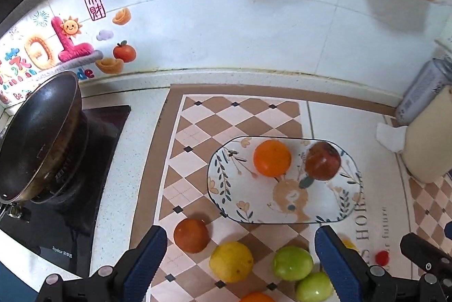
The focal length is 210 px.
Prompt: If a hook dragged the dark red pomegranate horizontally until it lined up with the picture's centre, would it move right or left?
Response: left

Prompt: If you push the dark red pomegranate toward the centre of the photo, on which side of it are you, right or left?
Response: right

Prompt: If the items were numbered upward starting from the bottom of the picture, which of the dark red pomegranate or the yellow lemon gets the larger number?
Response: the dark red pomegranate

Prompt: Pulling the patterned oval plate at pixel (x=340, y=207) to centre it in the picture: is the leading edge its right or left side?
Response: left

